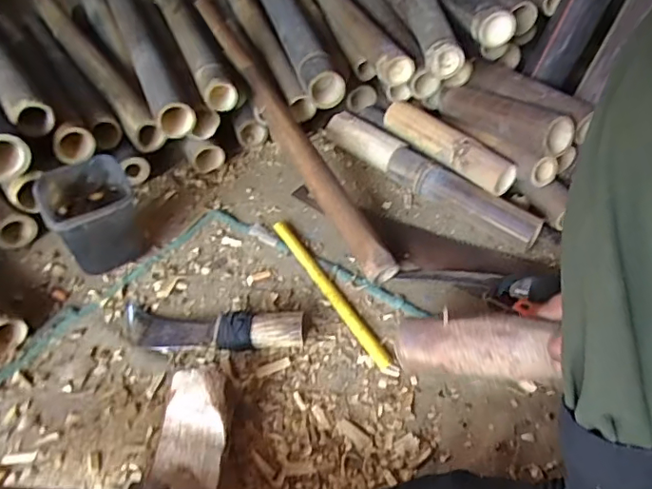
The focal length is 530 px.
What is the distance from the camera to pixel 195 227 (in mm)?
824

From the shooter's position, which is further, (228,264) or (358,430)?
(228,264)

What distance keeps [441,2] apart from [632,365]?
0.731 metres

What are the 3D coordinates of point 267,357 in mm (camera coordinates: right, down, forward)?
(-73, 141, 661)

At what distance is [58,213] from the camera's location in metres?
0.741

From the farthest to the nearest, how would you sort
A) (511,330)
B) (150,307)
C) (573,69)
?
(573,69) > (150,307) > (511,330)

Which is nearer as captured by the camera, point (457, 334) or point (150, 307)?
point (457, 334)

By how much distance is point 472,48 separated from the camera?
84.2 cm

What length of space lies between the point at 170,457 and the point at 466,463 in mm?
309

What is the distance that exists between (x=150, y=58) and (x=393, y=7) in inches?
18.44

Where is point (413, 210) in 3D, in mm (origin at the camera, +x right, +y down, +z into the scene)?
(142, -55, 855)

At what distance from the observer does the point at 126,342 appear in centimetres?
66.5

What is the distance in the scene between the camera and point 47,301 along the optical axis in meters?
0.729

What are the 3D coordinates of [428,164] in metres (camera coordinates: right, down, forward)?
(0.161, -0.127, 0.835)

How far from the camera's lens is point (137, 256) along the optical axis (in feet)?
2.553

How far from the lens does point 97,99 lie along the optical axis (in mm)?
891

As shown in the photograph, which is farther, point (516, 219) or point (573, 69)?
point (573, 69)

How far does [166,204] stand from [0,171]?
0.240 metres

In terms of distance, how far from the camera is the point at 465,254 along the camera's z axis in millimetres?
776

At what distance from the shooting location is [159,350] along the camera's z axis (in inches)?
25.99

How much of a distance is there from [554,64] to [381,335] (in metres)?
0.538

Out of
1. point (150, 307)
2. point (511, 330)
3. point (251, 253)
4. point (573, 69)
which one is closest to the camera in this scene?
point (511, 330)

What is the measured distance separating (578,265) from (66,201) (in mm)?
689
